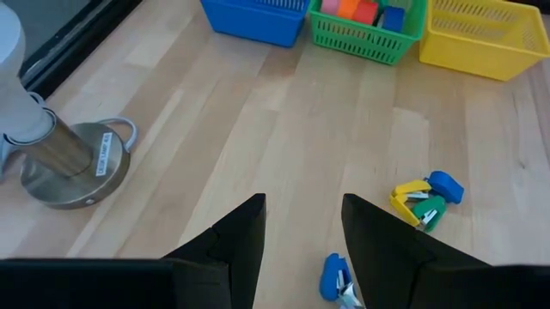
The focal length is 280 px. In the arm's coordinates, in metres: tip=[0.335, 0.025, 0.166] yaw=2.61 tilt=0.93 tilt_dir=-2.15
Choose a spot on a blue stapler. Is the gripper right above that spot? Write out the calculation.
Blue stapler: at (333, 276)
Going straight down, the gripper lands at: (277, 281)
Offset right in the picture ≈ 0.048 m
Offset up in the picture ≈ 0.001 m
Picture right, in the arm's axes = (cos(yaw), sin(yaw)) = (cos(2.61), sin(2.61)) = (-0.862, 0.507)
Picture up, in the arm's axes = (-sin(yaw), cos(yaw)) = (-0.507, -0.862)
Move = offset right × picture right + offset up × picture up = 0.048 × (-0.862, 0.507) + 0.001 × (-0.507, -0.862) = (-0.042, 0.023) m
New position = tip + move = (0.335, 0.025) + (-0.042, 0.023) = (0.293, 0.048) m
Distance to move = √((-0.042)² + 0.023²) = 0.048 m
Lined up (within 0.02 m)? 0.048 ≥ 0.02, so no
